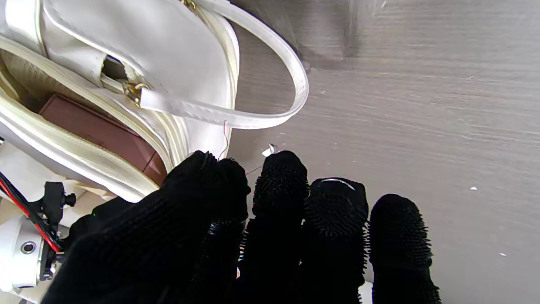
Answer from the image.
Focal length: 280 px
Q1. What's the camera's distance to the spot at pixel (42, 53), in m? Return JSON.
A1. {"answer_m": 0.134}

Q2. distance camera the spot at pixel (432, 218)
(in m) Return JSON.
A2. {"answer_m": 0.290}

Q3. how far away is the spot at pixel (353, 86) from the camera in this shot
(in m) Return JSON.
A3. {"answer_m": 0.194}

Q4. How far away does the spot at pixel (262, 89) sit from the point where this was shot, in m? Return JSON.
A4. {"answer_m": 0.227}

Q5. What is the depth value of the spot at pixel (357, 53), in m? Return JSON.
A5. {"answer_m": 0.173}

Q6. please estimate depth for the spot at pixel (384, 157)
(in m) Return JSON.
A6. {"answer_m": 0.241}

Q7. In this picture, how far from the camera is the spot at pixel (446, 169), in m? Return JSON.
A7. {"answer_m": 0.227}

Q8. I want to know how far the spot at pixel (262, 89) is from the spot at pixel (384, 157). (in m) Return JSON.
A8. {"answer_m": 0.116}

